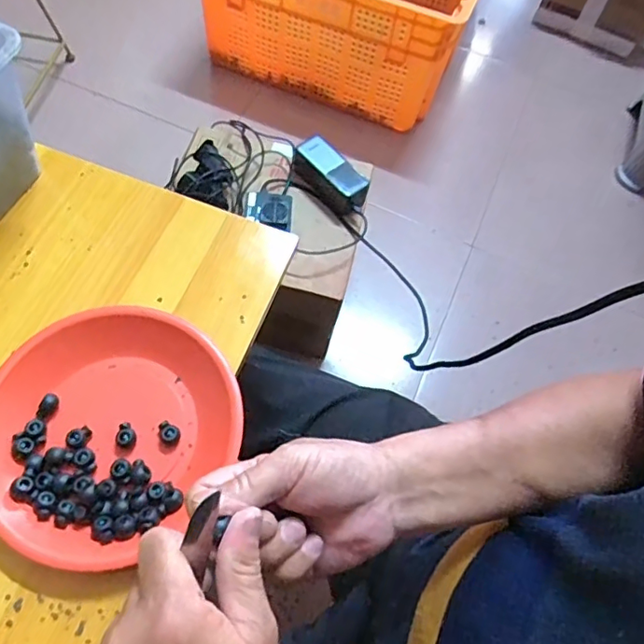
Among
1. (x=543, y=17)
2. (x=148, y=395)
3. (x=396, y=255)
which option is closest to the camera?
(x=148, y=395)

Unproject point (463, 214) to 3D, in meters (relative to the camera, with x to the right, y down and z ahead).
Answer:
(0.314, -0.241, 1.229)

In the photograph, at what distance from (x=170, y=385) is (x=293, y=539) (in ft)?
0.620

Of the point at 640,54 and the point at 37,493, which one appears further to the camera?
the point at 640,54

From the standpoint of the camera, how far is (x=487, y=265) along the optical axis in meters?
1.173

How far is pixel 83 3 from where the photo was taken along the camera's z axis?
135.8cm

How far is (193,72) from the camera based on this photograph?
1434 mm

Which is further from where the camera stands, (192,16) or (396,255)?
(192,16)

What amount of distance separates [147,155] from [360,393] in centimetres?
93.0

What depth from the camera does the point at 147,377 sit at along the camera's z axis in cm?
45.1

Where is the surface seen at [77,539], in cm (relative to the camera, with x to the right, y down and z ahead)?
(-17.2, 15.3, 38.2)

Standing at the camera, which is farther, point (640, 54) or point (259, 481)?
point (640, 54)

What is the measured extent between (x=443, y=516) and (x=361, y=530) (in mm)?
57

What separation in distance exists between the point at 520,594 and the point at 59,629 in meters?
0.301

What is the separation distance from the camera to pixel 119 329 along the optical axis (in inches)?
17.50

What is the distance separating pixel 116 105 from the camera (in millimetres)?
1226

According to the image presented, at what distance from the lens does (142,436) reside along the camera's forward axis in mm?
430

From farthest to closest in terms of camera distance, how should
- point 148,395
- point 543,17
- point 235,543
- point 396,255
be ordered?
1. point 543,17
2. point 396,255
3. point 148,395
4. point 235,543

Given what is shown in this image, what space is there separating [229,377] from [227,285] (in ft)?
0.329

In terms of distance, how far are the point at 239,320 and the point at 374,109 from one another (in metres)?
0.903

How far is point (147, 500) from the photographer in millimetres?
398

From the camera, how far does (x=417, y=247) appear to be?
1.138 meters

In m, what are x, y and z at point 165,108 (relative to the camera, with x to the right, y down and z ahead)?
(-0.355, -0.484, 1.207)
